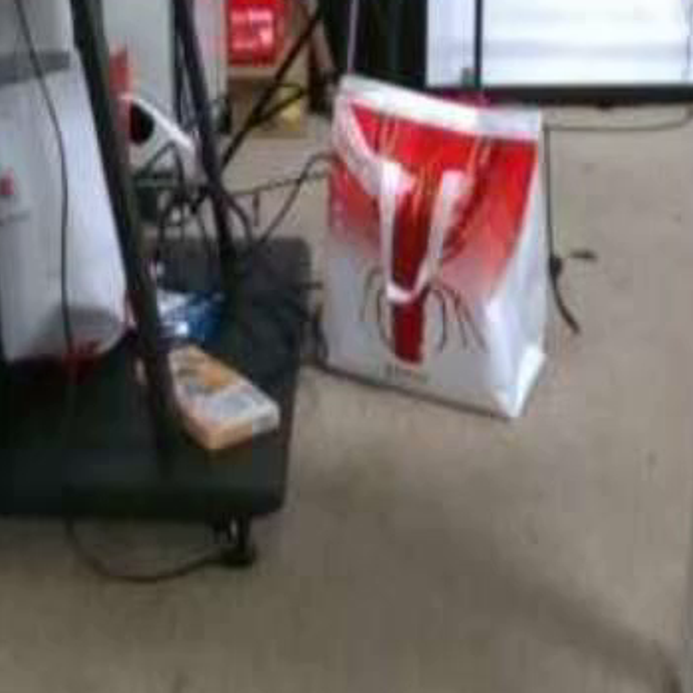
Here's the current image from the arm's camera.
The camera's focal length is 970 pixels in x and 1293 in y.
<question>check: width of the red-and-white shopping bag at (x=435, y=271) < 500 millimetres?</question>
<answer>yep</answer>
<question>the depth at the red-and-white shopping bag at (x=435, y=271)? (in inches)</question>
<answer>50.0 inches</answer>
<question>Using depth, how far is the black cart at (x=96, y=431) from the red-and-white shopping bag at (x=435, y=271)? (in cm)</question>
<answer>46.6 centimetres</answer>
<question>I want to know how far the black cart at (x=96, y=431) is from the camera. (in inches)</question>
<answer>43.7 inches</answer>
